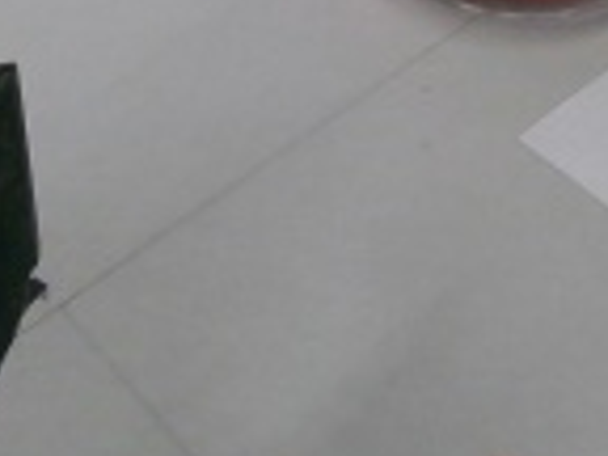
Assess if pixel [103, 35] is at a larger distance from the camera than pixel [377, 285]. yes
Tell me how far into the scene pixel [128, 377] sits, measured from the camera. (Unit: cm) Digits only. 16.8
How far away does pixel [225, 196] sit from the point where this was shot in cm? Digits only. 19.2
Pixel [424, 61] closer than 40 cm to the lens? yes
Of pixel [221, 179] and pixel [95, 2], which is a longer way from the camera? pixel [95, 2]
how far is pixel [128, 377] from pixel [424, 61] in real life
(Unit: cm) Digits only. 10.1
